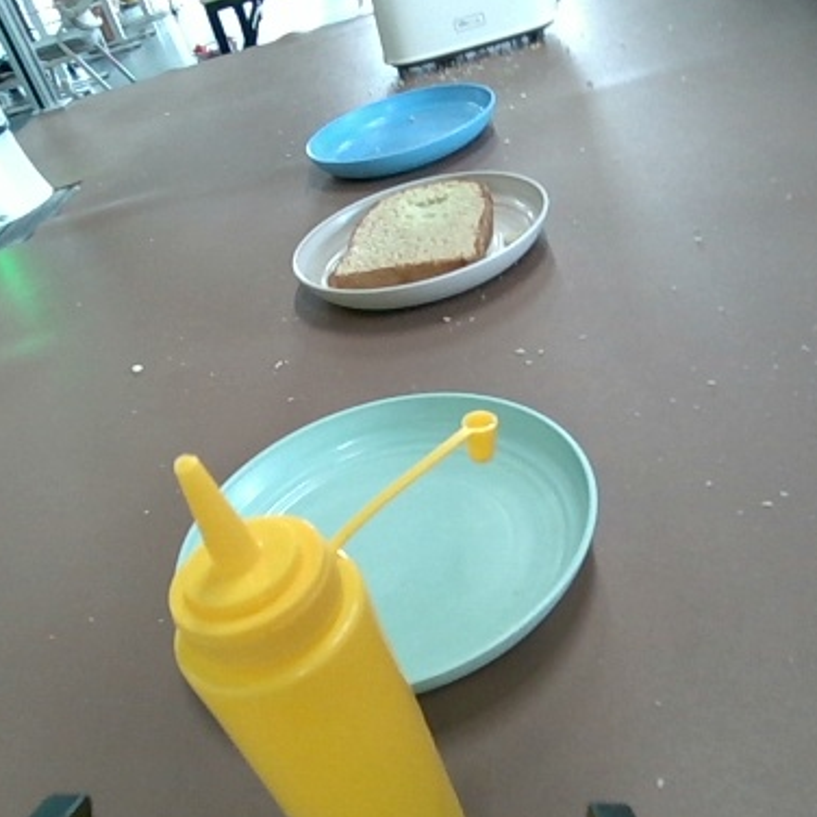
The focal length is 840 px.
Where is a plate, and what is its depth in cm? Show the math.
Location: (520, 200)
Edges: (298, 279), (548, 204)
Span in the image = sqrt((548 - 298)^2 + (279 - 204)^2) = 261 px
Physical span ≈ 19.5 cm
Depth = focal length * physical span / span in the image = 840 * 19.5 / 261 = 62.8 cm
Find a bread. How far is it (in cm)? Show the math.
Location: (429, 229)
Edges: (344, 252), (491, 215)
Span in the image = sqrt((491 - 344)^2 + (252 - 215)^2) = 152 px
Physical span ≈ 11.5 cm
Depth = focal length * physical span / span in the image = 840 * 11.5 / 152 = 63.6 cm
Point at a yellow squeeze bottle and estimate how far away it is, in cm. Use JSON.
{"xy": [283, 652], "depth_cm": 18.1}
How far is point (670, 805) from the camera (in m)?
0.281
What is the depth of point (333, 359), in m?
0.570
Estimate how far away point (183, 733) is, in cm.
35.9
